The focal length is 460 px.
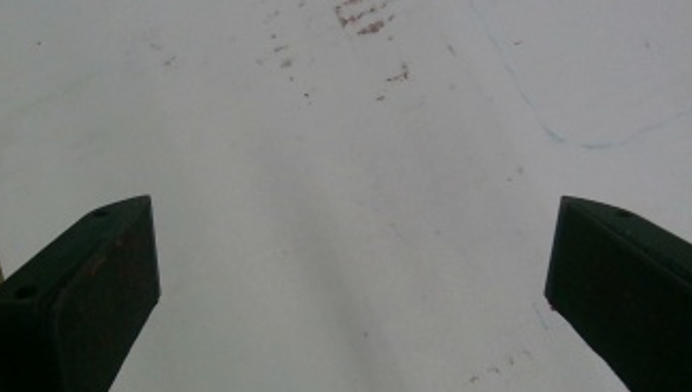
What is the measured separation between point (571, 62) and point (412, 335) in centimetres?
17.9

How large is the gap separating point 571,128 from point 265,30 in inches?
7.16

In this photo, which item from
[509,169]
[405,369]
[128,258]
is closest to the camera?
[128,258]

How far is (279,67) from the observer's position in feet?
0.86

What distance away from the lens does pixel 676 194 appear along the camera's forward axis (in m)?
0.26

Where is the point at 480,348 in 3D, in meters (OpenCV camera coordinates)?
(0.066, 0.076, 0.238)

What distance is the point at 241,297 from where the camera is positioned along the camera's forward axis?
23.5 cm

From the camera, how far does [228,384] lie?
22.6 centimetres

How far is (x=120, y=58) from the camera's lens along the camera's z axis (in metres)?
0.26

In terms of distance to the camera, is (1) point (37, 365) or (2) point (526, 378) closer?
(1) point (37, 365)

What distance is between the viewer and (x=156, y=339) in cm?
22.8

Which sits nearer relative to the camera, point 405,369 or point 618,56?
point 405,369

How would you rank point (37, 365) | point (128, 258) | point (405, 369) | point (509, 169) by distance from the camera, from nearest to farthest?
point (37, 365), point (128, 258), point (405, 369), point (509, 169)

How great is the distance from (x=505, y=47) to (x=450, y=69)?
35 millimetres

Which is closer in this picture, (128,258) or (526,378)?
(128,258)

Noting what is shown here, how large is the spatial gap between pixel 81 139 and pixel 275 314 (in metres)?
0.14

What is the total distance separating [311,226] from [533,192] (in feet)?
0.39

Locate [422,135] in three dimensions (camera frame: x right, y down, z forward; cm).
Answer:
(4.2, -3.4, 26.0)

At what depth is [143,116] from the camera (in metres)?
0.25

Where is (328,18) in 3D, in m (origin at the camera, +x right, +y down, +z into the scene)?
(-0.010, -0.105, 0.271)

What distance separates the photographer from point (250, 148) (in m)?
0.25

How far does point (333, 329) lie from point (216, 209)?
0.286 ft

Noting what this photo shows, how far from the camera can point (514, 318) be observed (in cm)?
24.2
